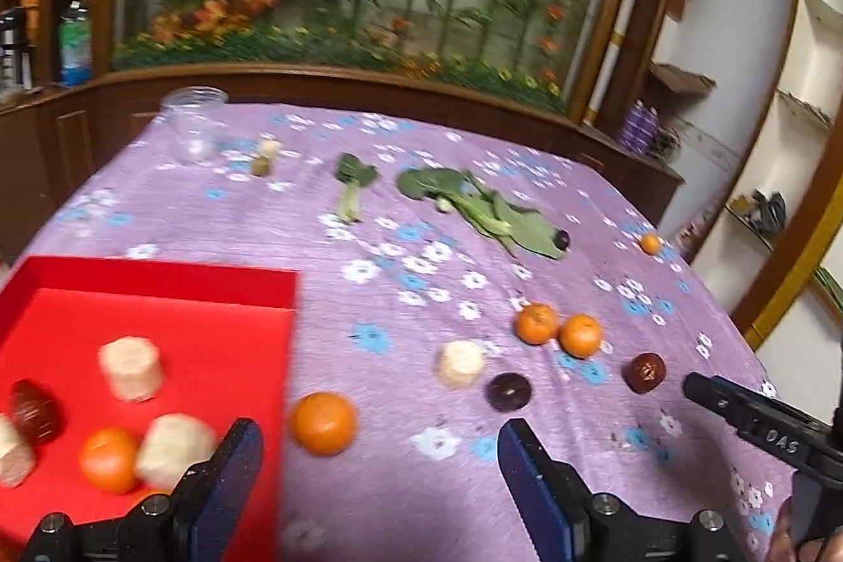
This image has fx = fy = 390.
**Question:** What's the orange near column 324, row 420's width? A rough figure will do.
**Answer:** 3 cm.

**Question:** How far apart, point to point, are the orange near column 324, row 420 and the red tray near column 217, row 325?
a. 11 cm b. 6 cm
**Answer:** a. 11 cm

